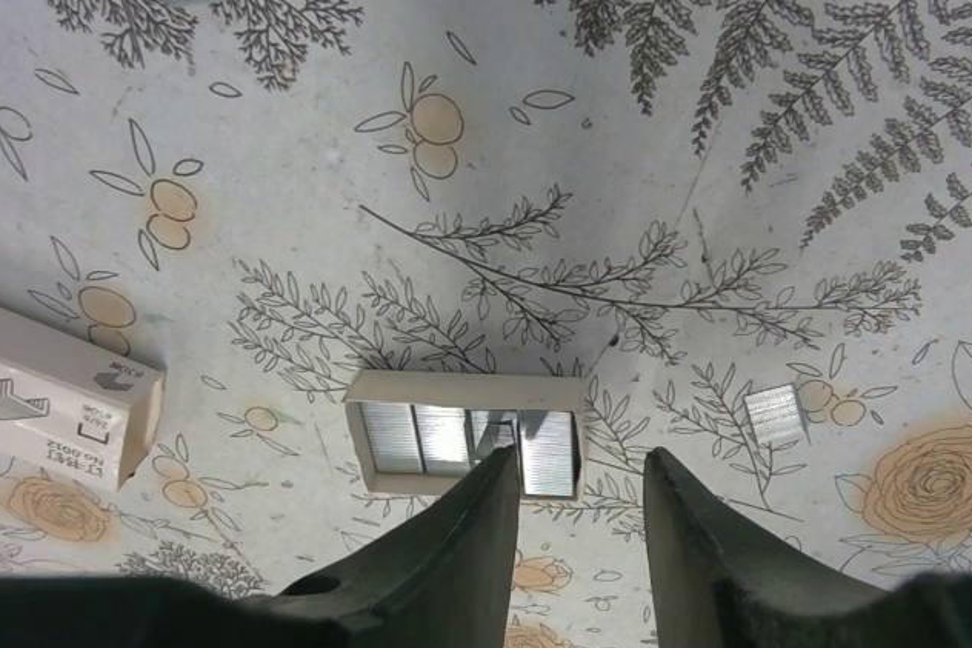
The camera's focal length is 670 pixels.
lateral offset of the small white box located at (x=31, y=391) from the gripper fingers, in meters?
Left by 0.126 m
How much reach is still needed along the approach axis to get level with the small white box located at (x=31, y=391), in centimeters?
Approximately 1.2 cm
